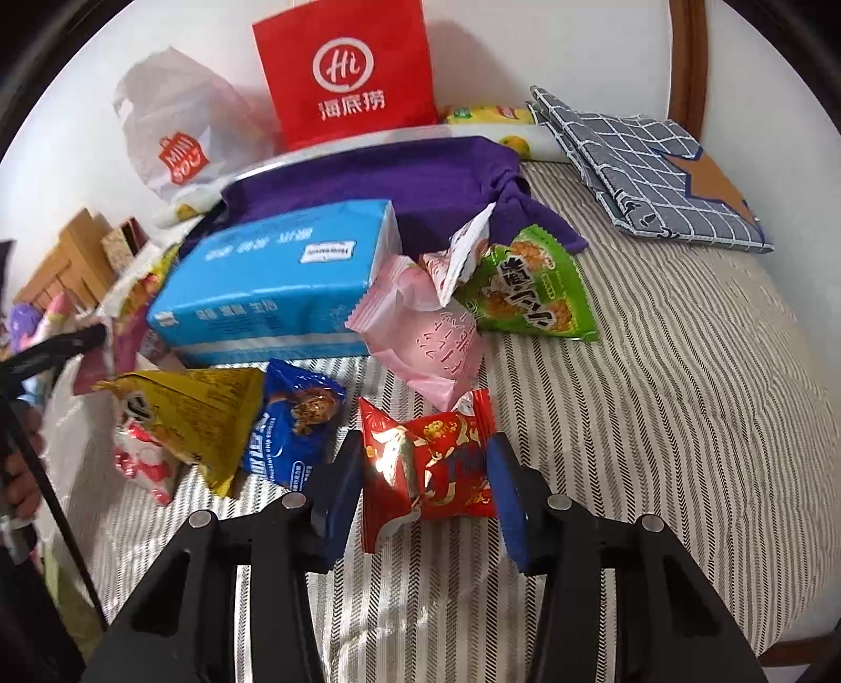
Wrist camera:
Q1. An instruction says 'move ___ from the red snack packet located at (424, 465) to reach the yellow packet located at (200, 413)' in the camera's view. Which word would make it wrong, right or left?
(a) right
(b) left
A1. (a) right

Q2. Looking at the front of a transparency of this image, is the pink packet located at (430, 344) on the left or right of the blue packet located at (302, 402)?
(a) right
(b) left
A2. (a) right

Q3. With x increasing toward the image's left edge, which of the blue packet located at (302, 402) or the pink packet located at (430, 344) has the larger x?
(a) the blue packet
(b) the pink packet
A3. (a) the blue packet

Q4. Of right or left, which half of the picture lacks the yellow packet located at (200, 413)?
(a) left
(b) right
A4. (b) right

